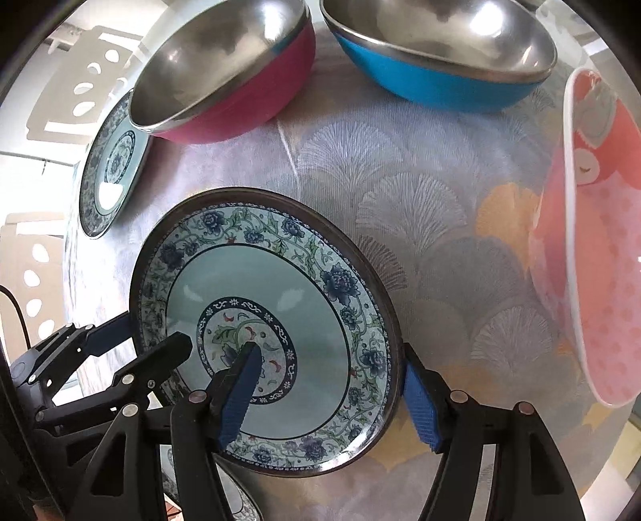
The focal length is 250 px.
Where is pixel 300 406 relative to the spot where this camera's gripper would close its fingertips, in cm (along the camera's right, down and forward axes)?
(-1.3, 3.6, 0.0)

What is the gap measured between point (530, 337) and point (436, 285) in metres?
0.081

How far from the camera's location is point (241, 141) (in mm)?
154

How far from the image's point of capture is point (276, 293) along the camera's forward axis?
126 mm

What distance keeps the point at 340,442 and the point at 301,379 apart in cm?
4.5

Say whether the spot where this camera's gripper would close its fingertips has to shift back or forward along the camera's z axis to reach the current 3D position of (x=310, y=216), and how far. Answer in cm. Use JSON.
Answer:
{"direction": "back", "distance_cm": 3.1}

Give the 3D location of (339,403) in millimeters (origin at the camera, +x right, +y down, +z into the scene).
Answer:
(9, 66, 123)

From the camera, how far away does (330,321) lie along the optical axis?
0.396 ft

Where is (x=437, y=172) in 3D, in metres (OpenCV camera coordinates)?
(0.071, -0.067, 0.129)

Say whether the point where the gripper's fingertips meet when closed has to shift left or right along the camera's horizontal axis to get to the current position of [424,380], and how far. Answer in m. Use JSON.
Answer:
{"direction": "right", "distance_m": 0.040}

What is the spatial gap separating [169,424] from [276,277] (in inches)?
3.35

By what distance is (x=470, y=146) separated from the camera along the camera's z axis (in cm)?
12.0

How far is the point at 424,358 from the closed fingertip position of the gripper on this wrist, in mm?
59

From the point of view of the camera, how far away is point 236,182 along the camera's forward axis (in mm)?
154

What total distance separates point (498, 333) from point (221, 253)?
17.1 cm

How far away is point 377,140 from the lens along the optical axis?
13.5cm

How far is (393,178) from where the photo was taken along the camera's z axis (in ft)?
0.443

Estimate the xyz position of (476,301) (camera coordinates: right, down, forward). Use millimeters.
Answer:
(92, 12, 126)

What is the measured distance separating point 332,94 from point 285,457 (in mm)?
247

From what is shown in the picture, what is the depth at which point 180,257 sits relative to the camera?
13.1 centimetres

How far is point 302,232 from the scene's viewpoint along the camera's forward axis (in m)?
0.108

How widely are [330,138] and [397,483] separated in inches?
9.51
